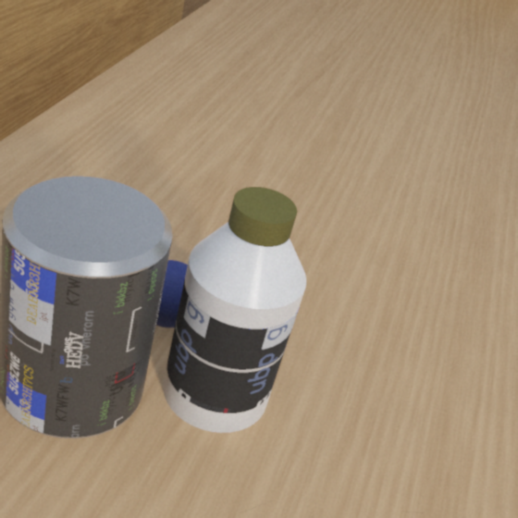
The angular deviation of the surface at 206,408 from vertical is 1°.
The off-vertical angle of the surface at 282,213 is 90°.
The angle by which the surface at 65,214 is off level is 0°.
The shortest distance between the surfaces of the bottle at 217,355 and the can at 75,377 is 1 centimeter.
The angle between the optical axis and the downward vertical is 55°.
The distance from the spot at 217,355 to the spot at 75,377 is 7 centimeters.
